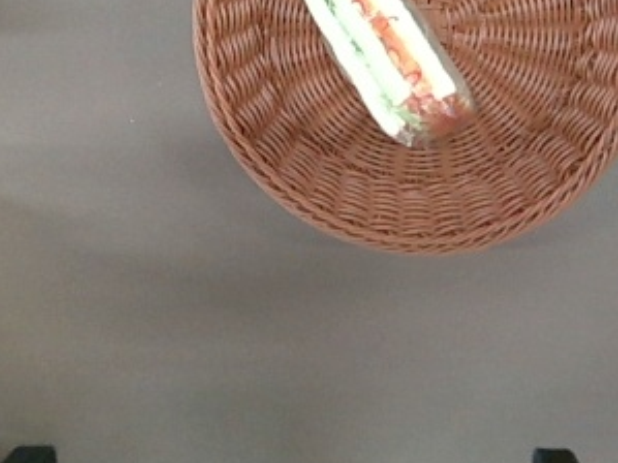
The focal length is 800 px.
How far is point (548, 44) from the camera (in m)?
0.540
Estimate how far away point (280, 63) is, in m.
0.556
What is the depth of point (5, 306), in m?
0.642
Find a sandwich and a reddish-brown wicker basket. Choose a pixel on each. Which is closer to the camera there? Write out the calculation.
Sandwich: at (381, 36), depth ≈ 46.2 cm
Reddish-brown wicker basket: at (561, 133), depth ≈ 54.7 cm
Comparison: 46.2 < 54.7
Closer: sandwich
